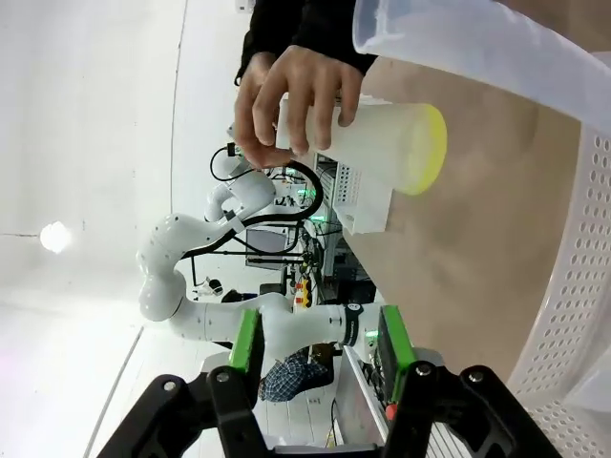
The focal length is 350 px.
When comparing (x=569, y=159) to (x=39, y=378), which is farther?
(x=39, y=378)

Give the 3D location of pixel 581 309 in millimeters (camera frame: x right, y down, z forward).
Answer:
(216, 60, 206)

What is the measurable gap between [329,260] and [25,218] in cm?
446.6

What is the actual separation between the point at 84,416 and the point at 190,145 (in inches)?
128.14

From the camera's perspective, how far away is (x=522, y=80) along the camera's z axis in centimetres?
10.4

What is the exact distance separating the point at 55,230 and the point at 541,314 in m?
5.166

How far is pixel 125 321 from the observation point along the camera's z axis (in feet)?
11.970

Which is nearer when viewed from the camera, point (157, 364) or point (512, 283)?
point (512, 283)

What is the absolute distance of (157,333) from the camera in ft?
11.728

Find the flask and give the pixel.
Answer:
(372, 143)

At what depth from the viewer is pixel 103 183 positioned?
3901 millimetres

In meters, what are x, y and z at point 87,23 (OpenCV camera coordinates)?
(-2.777, -2.655, 3.120)

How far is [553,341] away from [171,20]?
14.912 ft

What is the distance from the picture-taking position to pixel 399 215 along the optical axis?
0.651 meters

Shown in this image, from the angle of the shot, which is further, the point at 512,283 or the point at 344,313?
the point at 344,313

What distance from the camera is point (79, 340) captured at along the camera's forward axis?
3.159m

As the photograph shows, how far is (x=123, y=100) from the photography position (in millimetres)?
3610

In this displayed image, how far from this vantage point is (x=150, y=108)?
3.729m
